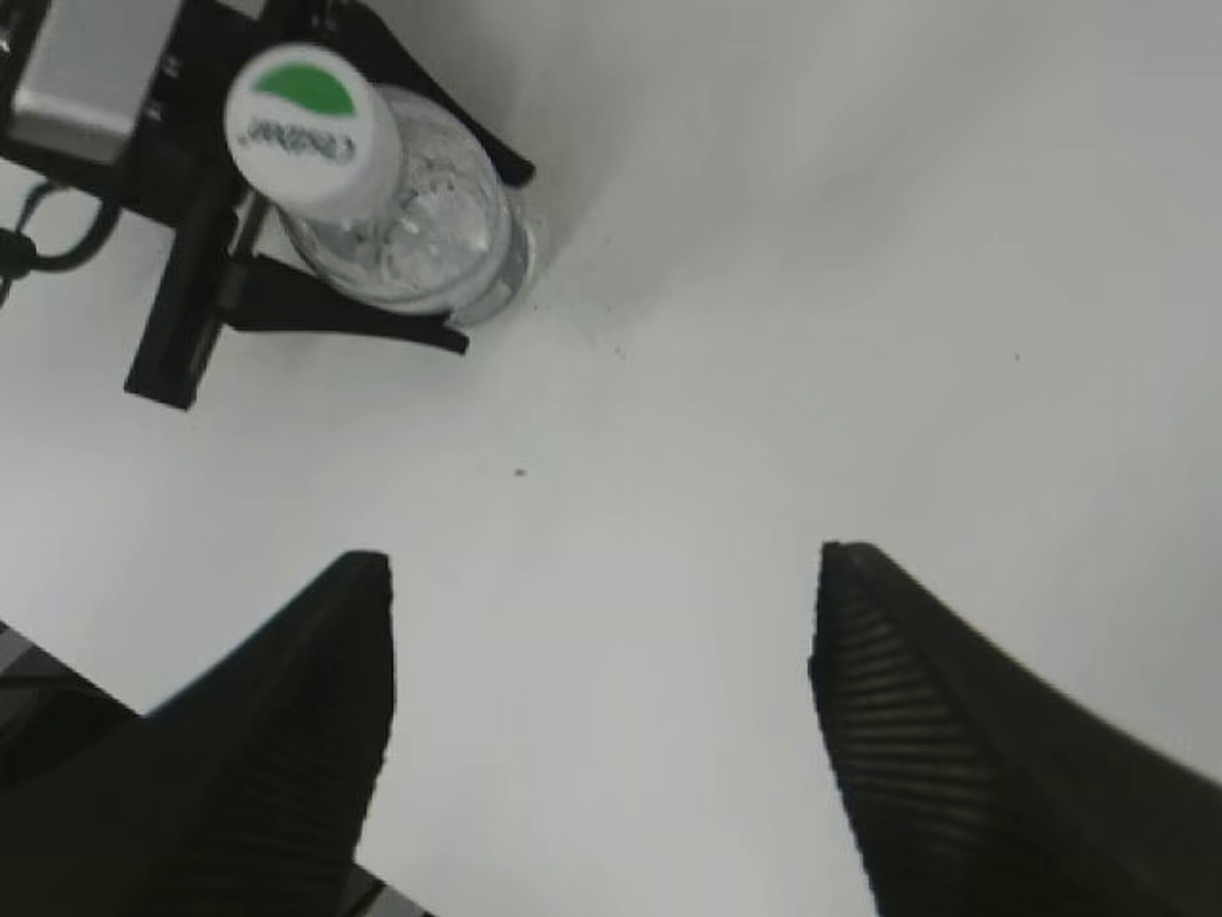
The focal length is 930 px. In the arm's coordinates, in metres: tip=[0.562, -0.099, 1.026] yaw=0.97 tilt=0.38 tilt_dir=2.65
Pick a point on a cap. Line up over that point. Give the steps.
Cap: at (310, 127)
Where the gripper would land: (622, 459)
Error right in the picture ~ -0.062 m
Error up in the picture ~ 0.083 m
Picture right, in the arm's axes = (cos(yaw), sin(yaw)) = (cos(0.97), sin(0.97)) = (0.565, 0.825)
Picture up, in the arm's axes = (-sin(yaw), cos(yaw)) = (-0.825, 0.565)
Move = error right * picture right + error up * picture up = -0.062 * (0.565, 0.825) + 0.083 * (-0.825, 0.565) = (-0.104, -0.004) m
Target = tip + move = (0.562, -0.099) + (-0.104, -0.004) = (0.458, -0.103) m
Distance to move = sqrt((-0.104)**2 + (-0.004)**2) = 0.104 m
Lined up before the move (within 0.02 m)? 0.104 >= 0.02, so no
